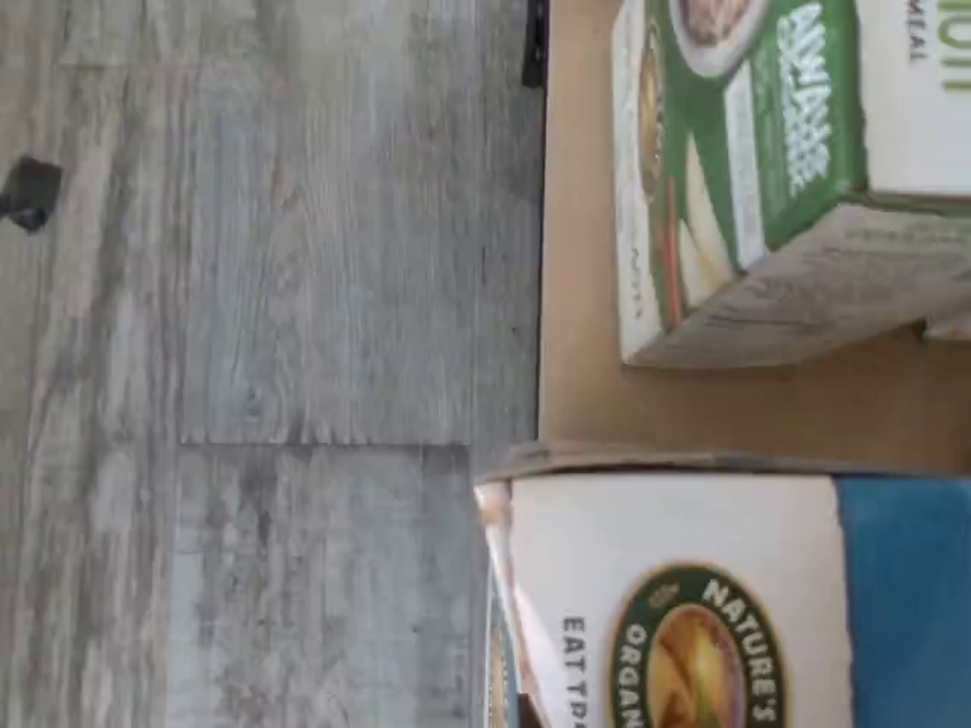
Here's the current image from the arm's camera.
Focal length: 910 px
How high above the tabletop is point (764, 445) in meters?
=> 0.000 m
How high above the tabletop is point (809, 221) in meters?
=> 0.189 m
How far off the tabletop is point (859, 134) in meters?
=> 0.203 m
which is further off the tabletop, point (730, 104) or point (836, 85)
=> point (836, 85)
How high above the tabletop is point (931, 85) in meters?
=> 0.203 m
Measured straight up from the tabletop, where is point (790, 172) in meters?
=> 0.186 m
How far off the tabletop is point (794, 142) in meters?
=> 0.189 m
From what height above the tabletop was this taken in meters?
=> 0.335 m
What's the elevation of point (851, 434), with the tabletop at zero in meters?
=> 0.000 m
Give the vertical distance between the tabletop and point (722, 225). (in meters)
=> 0.145 m
